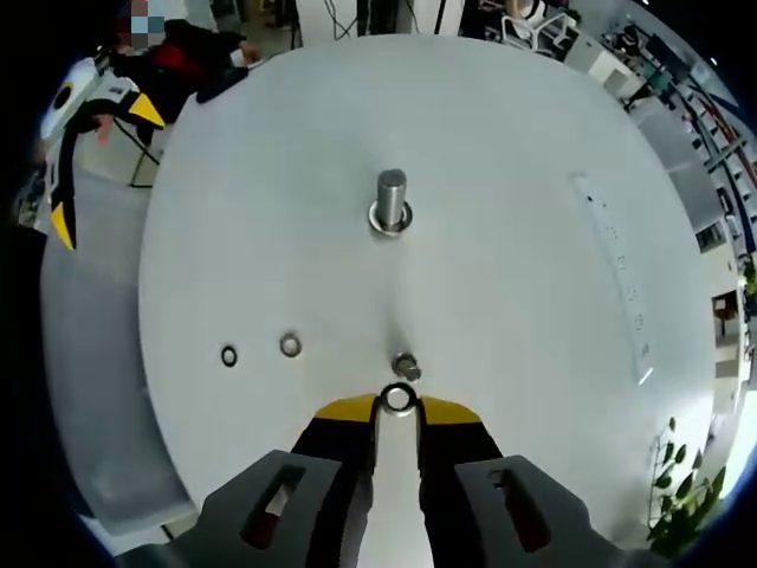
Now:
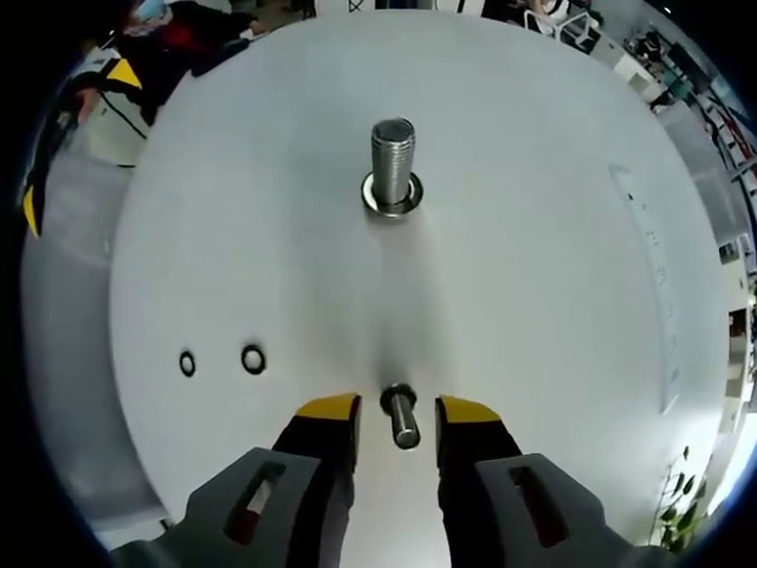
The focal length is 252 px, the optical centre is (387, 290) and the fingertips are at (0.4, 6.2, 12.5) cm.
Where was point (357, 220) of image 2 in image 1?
[362, 236]
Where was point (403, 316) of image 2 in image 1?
[404, 310]
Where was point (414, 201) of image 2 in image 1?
[406, 222]
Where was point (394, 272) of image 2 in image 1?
[394, 275]
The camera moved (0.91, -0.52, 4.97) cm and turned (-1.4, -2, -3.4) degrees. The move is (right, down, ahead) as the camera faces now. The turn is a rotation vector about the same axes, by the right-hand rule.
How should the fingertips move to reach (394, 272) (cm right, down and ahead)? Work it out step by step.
In image 1: (394, 275)
Lens distortion: small
Without the rotation = (394, 275) rotated by (1.4, 2, 3.4) degrees = (404, 269)
Parallax in x = 404 - 394 = 10 px
Pixels from centre = 404 - 387 = 17 px
Depth = (focal length × move right - pixels from centre × move ahead) / parallax = (252 × 0.91 - 17 × 4.97) / 10 = (229.32 - 84.49) / 10 = 144.83 / 10 = 14.5 cm
Right of the camera = (x - centre x) × depth / focal length = (394 - 387) × 14.5 / 252 = 0.4 cm
Down from the camera = (y - centre y) × depth / focal length = (272 - 290) × 14.5 / 252 = -1.0 cm
Offset = (right, down, depth) - fingertips = (0.4, -1.0, 14.5) - (0.4, 6.2, 12.5) = (0.0, -7.2, 2.0) cm
Between the fingers? no
